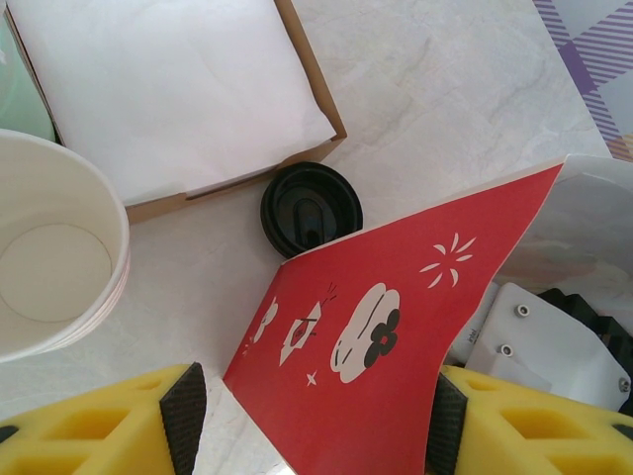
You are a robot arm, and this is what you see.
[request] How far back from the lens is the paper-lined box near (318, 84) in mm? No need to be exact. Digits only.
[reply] 338
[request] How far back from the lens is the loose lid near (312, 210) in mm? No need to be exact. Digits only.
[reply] 349
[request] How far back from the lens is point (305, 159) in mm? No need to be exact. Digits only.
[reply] 348
